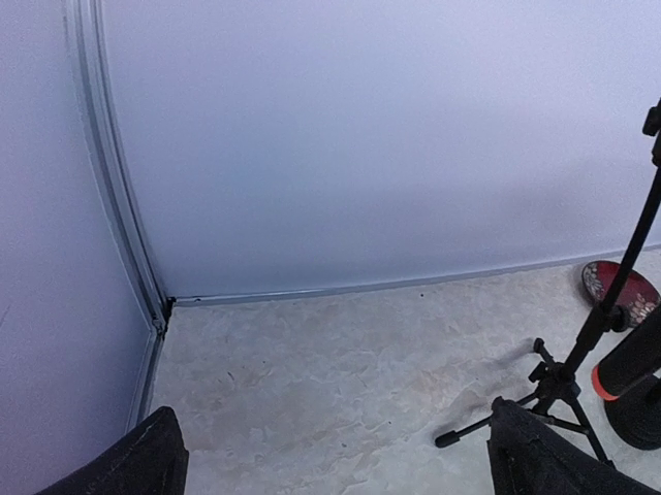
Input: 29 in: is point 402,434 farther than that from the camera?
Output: No
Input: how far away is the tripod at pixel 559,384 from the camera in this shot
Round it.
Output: 10 in
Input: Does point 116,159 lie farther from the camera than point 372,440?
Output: Yes
